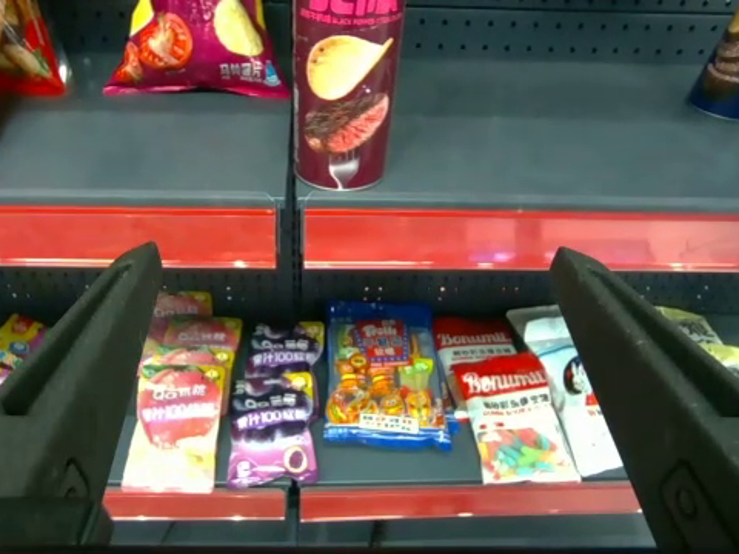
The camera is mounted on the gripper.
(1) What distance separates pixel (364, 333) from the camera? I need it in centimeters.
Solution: 73.1
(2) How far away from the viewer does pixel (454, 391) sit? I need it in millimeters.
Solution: 690
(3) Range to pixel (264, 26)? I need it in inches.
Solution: 17.5
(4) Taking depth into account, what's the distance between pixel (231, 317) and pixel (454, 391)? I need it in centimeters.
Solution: 35.0
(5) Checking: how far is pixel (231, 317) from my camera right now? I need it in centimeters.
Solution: 76.2
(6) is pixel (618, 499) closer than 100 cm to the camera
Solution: yes
